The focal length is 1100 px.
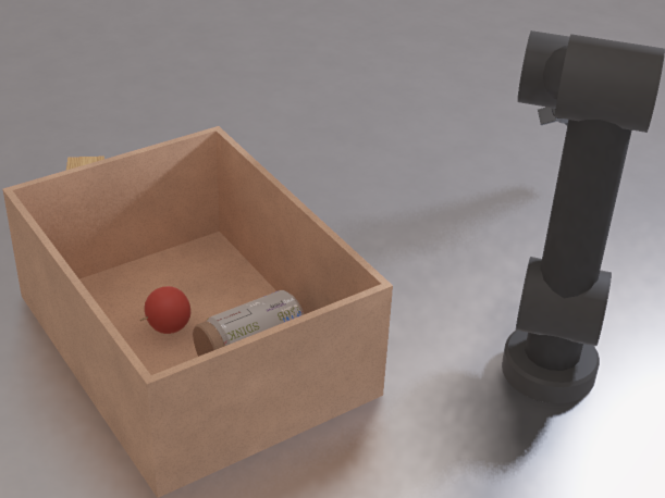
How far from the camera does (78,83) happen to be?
6.263ft

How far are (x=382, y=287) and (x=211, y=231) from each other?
1.379 ft

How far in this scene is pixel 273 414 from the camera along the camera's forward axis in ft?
4.005

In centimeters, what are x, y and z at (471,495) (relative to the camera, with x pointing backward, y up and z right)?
(-120.2, -27.0, 15.3)

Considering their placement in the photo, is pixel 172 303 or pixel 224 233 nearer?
pixel 172 303

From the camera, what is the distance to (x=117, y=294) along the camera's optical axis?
1.451 metres

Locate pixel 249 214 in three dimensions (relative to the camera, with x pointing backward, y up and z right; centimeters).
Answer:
(-146.3, 4.6, -11.0)

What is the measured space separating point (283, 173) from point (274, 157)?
4.9cm

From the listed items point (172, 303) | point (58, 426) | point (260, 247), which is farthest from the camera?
point (260, 247)

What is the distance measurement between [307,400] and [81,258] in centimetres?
40.5

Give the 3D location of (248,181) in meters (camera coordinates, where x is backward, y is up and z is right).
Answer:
(-1.433, 0.089, -0.109)

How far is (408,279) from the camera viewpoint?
4.926 ft

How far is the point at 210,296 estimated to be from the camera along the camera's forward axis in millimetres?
1454

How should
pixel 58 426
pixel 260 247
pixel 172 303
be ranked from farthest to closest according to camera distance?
1. pixel 260 247
2. pixel 172 303
3. pixel 58 426

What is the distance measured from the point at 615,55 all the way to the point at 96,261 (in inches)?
29.02

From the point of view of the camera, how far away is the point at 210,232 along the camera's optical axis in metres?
1.562

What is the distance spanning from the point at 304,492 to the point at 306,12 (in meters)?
1.219

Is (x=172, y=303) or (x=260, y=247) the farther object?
(x=260, y=247)

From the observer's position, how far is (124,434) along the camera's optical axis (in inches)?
47.88

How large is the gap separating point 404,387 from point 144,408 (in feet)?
1.158

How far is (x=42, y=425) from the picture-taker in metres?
1.262

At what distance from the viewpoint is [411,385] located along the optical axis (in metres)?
1.336
